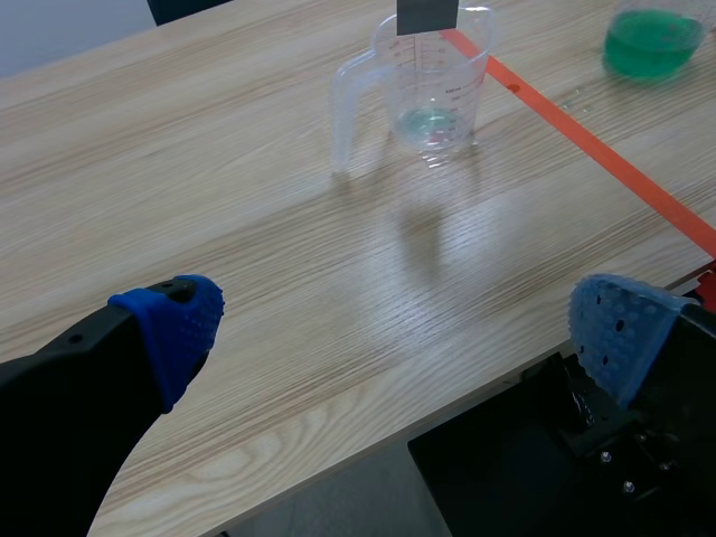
How much distance separates the camera from point (x=147, y=484)?
A: 49.2 cm
B: 93.7 cm
C: 25.9 cm
D: 178.3 cm
Answer: C
How much distance separates the camera from point (x=376, y=128)?
A: 75.4 cm
B: 40.8 cm
C: 22.0 cm
Answer: B
How much distance separates the camera from point (x=263, y=130)?
A: 125.8 cm
B: 73.1 cm
C: 42.4 cm
Answer: C
